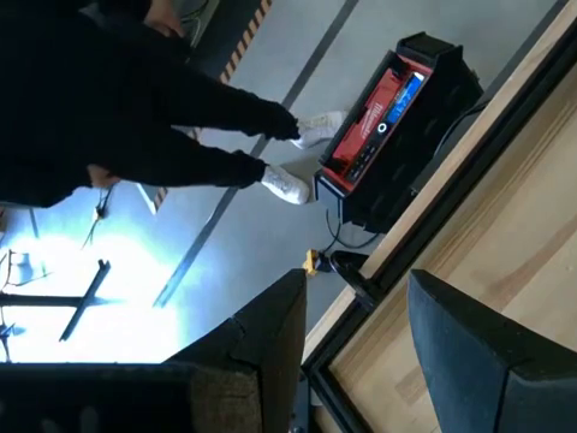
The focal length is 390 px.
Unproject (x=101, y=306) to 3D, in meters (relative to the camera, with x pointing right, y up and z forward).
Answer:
(-1.298, -0.629, 2.849)

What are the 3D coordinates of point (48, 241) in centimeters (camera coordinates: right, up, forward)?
(-215.4, -22.4, 372.7)

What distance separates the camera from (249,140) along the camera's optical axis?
2069 millimetres

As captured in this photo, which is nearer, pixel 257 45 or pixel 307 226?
pixel 307 226

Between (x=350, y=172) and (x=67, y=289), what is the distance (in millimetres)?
3006

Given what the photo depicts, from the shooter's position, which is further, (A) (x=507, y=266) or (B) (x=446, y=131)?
(B) (x=446, y=131)

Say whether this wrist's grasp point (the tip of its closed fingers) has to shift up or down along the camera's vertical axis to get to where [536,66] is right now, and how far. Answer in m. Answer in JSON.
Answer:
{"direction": "up", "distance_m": 0.160}

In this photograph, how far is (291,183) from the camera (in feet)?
5.57

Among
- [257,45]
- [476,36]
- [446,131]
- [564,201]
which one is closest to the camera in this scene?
[564,201]

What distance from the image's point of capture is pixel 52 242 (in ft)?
12.04

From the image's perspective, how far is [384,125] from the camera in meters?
1.01

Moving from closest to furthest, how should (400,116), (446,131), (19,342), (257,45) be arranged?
(400,116)
(446,131)
(257,45)
(19,342)

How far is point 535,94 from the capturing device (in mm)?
340

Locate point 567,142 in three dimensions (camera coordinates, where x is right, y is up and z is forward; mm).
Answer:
(253, 67, 327)

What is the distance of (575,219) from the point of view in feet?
1.02

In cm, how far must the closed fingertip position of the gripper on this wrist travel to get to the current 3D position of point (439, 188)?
31.4

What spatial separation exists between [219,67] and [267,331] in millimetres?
2548

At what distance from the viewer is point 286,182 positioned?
66.70 inches

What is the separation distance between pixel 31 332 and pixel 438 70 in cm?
369.1

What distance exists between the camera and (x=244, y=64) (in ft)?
7.33

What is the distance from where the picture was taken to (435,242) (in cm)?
39.5

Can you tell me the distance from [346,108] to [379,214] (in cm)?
65.8

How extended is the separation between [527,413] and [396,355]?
1.233 ft

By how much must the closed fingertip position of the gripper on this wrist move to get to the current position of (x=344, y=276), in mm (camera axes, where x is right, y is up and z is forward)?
(40, -44, 309)

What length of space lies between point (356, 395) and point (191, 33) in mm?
2806

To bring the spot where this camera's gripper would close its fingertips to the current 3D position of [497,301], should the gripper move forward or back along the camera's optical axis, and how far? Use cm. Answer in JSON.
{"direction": "forward", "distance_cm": 23.5}

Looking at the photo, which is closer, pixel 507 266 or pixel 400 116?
pixel 507 266
